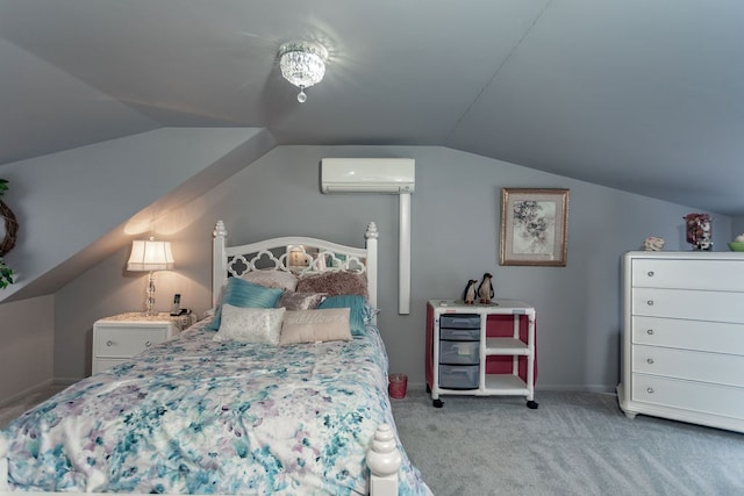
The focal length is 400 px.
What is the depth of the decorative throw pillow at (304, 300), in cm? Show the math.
Endpoints: (279, 300), (321, 300)
Real span ~ 30.7 cm
Span in the image = 321 - 279 = 42 px
Depth = focal length * real span / span in the image = 400 * 30.7 / 42 = 292.4 cm
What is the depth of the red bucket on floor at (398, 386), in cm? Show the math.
Endpoints: (398, 372), (398, 399)
Real span ~ 22.2 cm
Span in the image = 399 - 372 = 27 px
Depth = focal length * real span / span in the image = 400 * 22.2 / 27 = 328.9 cm
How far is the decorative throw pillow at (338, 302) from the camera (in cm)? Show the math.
Endpoints: (317, 308), (368, 308)
Real span ~ 35.6 cm
Span in the image = 368 - 317 = 51 px
Depth = focal length * real span / span in the image = 400 * 35.6 / 51 = 279.2 cm
